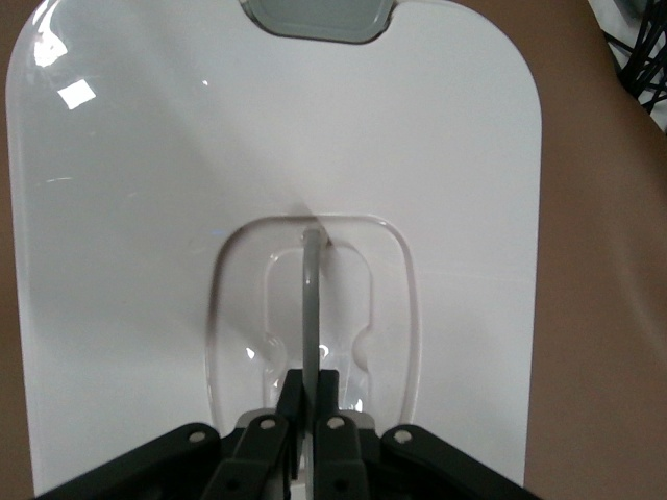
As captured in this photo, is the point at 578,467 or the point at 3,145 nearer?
the point at 3,145

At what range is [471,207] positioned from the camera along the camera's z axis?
215 mm

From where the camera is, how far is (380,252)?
21.4 centimetres

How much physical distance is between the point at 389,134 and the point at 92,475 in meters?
0.180

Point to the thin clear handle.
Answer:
[309, 302]

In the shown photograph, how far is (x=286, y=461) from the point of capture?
11.4 cm

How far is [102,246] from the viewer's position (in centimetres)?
18.5

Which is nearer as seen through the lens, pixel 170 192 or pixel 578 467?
pixel 170 192

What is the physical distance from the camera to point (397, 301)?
0.711 feet

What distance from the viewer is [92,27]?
0.565 feet

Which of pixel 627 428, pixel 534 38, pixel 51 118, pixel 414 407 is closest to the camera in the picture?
pixel 51 118

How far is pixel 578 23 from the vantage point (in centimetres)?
46.0

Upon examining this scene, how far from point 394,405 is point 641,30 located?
0.522 meters

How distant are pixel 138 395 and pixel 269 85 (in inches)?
6.30

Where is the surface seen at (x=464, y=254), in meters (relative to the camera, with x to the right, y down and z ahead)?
(0.069, 0.000, 0.218)

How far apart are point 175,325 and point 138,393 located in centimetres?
3.6

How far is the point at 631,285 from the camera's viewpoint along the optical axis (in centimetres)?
48.8

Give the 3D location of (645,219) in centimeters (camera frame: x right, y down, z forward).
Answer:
(36.9, -4.2, 47.8)
